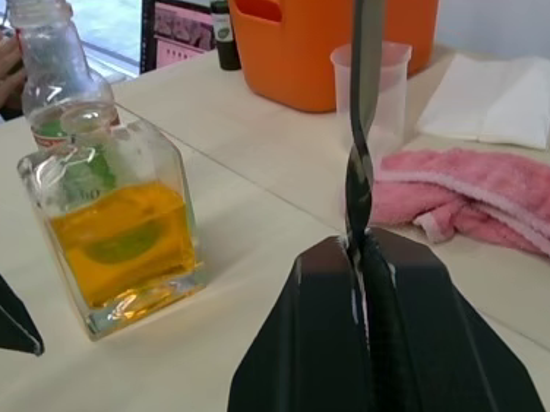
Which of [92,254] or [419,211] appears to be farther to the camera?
[419,211]

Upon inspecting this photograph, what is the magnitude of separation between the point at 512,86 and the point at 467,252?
0.964 feet

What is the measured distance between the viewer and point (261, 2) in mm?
598

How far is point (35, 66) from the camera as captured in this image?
385 mm

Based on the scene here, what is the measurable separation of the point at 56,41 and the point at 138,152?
0.102 meters

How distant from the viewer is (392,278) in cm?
7.5

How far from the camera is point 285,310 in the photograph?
0.073 meters

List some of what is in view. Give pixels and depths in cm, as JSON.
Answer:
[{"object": "square bottle", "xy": [117, 230], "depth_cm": 35.4}]

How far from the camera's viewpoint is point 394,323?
69mm

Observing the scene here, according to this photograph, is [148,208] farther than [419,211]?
No

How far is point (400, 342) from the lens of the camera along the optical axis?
0.217 ft

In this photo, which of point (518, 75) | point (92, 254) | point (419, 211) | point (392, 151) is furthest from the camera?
point (518, 75)

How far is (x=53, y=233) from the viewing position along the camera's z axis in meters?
0.338

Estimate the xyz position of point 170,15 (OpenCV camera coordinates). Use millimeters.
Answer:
(-200, -366, 1120)

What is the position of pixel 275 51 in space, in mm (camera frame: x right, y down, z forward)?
(1, -162, 611)

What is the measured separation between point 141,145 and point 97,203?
0.140ft

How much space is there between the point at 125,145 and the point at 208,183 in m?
0.188

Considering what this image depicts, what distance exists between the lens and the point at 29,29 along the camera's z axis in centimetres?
37.3
